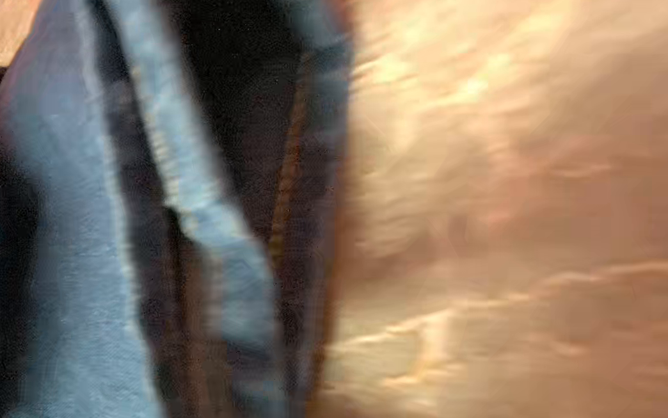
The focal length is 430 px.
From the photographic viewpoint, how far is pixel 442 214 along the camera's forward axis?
9.7 centimetres

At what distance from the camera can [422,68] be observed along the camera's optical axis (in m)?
0.10

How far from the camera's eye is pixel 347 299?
10.6 centimetres

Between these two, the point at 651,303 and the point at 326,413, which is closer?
the point at 651,303

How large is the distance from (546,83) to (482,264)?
0.104 ft

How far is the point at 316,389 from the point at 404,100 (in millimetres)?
67

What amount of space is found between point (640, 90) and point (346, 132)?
52mm

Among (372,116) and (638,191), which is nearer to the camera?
(638,191)

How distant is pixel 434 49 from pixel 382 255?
0.04 m

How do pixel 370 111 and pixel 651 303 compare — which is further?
pixel 370 111

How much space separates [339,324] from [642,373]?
0.177 ft

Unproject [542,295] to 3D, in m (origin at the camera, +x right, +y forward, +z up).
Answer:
(0.036, 0.086, -0.015)

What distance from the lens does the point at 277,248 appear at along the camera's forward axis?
110 mm

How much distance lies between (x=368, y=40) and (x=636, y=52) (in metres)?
0.05

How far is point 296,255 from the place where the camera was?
0.11 metres

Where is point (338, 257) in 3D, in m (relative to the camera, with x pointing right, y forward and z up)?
(0.000, 0.109, -0.011)

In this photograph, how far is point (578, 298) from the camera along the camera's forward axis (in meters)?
0.08

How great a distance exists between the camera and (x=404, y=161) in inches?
4.02

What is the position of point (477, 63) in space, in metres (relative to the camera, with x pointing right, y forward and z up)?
(0.026, 0.097, 0.026)

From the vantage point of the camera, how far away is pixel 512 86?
0.09 metres

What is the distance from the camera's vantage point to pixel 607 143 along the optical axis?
0.276 feet
